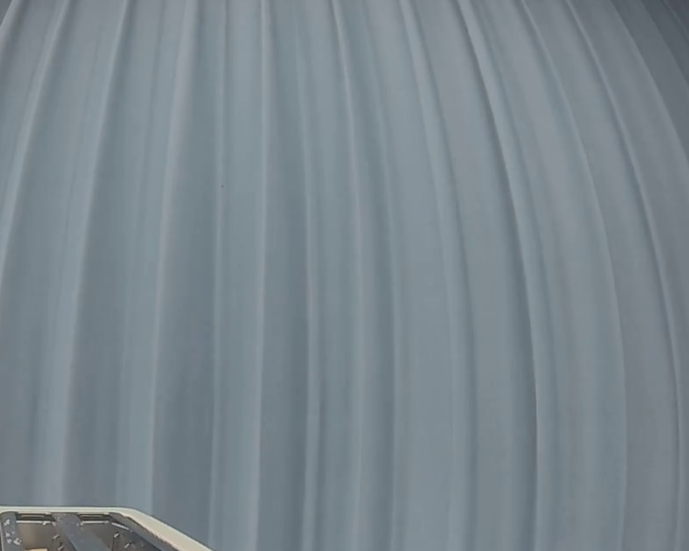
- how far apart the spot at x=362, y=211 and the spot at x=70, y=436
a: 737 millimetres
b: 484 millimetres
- a: 737 millimetres
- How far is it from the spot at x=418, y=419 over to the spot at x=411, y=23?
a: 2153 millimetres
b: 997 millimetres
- b: 997 millimetres
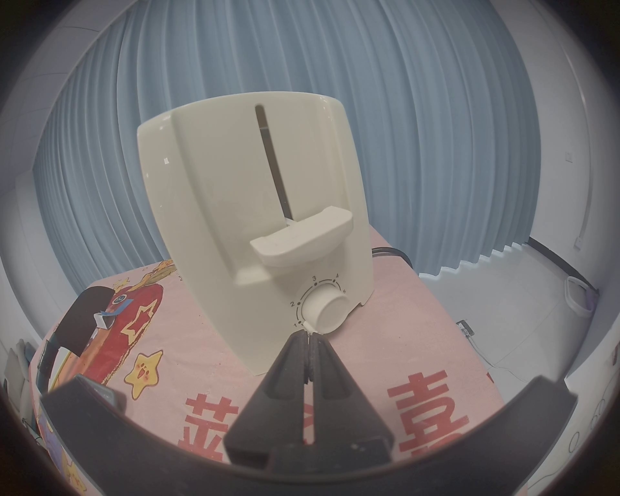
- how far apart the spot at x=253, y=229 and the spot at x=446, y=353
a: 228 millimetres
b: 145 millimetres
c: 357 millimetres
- b: 145 millimetres
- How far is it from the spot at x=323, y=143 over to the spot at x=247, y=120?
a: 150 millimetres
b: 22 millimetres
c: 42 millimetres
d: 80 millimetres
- c: 42 millimetres
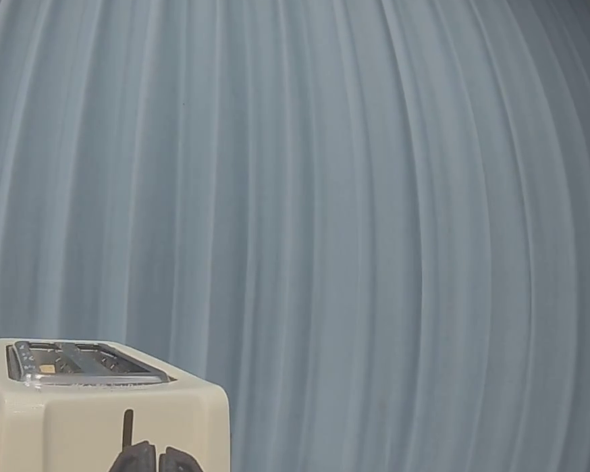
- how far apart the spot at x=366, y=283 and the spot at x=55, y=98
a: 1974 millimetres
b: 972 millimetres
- b: 972 millimetres
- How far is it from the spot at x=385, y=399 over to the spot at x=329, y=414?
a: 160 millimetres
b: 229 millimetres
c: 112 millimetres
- a: 160 millimetres
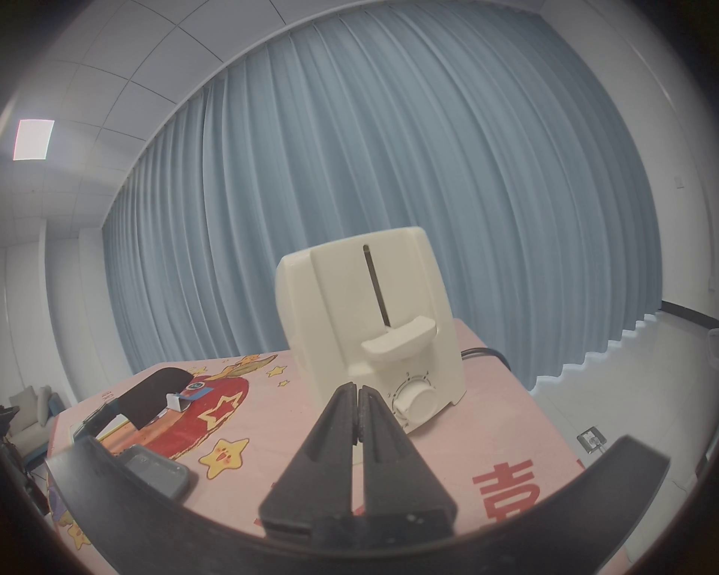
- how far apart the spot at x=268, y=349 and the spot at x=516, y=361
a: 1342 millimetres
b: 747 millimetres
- a: 1342 millimetres
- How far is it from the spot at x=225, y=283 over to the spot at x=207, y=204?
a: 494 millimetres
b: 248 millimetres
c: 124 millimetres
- a: 494 millimetres
